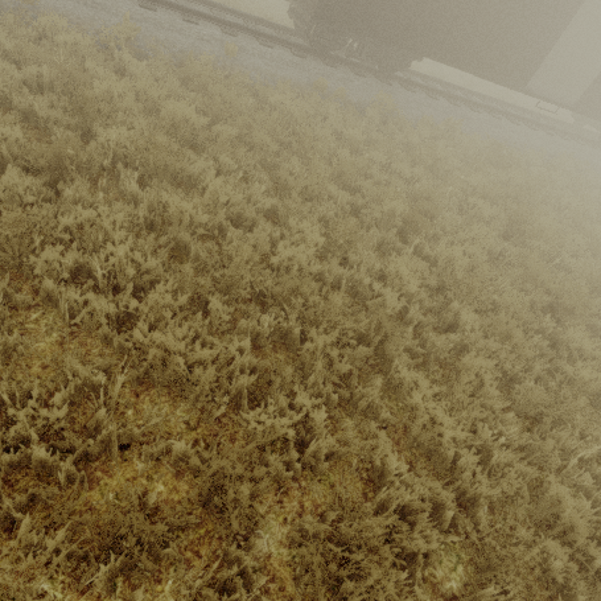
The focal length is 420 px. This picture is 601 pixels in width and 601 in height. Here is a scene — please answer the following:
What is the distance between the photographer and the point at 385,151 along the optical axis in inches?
370

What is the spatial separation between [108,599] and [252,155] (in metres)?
5.81

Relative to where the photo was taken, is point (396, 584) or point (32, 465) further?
point (396, 584)

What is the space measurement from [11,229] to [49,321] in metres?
0.90

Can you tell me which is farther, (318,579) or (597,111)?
(597,111)

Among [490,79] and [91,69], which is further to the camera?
[490,79]

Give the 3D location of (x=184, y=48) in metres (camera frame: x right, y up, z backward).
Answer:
(-2.57, 5.60, -8.95)

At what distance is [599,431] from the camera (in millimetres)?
4898

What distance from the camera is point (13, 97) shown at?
5.68 m

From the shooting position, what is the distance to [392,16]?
1048 centimetres

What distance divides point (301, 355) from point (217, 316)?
0.97 meters

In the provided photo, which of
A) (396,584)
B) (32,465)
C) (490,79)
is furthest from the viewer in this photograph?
(490,79)

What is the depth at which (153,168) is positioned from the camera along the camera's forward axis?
223 inches

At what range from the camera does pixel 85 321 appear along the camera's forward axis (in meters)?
3.87

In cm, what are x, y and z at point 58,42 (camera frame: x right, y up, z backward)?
(-427, 456, -712)

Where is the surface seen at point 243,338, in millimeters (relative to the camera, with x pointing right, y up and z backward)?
(-586, -378, -4389)

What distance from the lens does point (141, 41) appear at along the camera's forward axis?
8.53 m

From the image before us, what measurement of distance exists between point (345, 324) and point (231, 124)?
465 centimetres

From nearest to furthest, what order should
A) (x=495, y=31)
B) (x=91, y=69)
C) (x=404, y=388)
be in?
(x=404, y=388) < (x=91, y=69) < (x=495, y=31)

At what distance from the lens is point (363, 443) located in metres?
3.96

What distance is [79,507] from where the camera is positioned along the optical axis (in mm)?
3070

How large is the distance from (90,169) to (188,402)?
3.67 m

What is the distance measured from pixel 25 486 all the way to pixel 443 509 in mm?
3321
